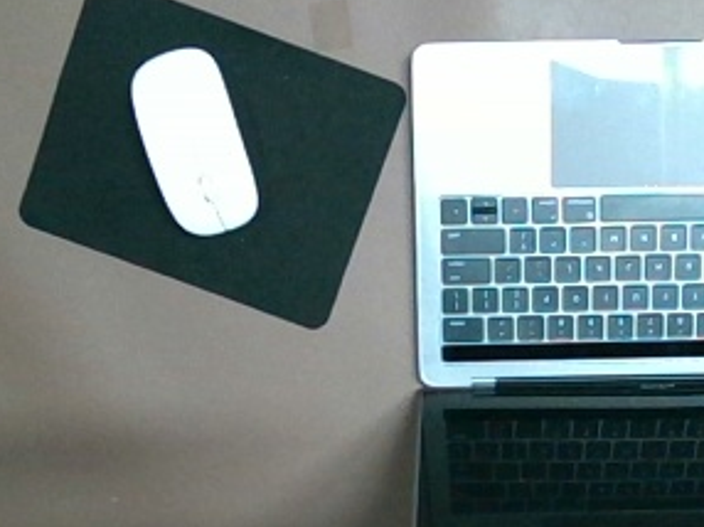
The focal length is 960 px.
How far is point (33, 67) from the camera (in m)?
0.59
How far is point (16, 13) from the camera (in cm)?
59.0
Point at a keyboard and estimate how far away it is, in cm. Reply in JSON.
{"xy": [609, 274], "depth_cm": 60.1}
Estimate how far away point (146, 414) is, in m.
0.62
